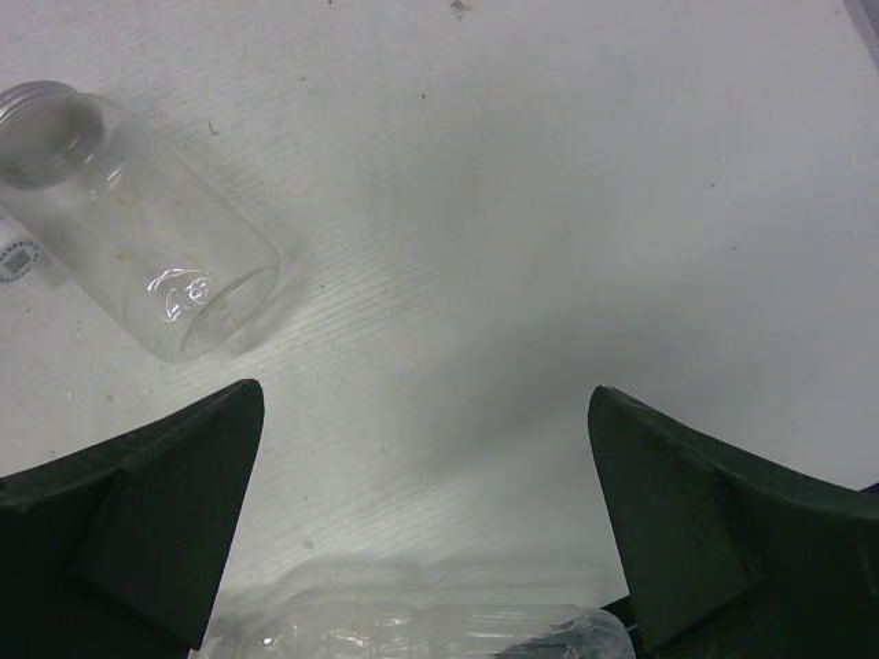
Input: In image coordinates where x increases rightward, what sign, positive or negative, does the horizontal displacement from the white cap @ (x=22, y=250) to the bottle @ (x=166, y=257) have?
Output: Positive
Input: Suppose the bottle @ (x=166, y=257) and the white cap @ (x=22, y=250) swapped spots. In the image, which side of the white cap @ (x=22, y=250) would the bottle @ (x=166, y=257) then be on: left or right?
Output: Left
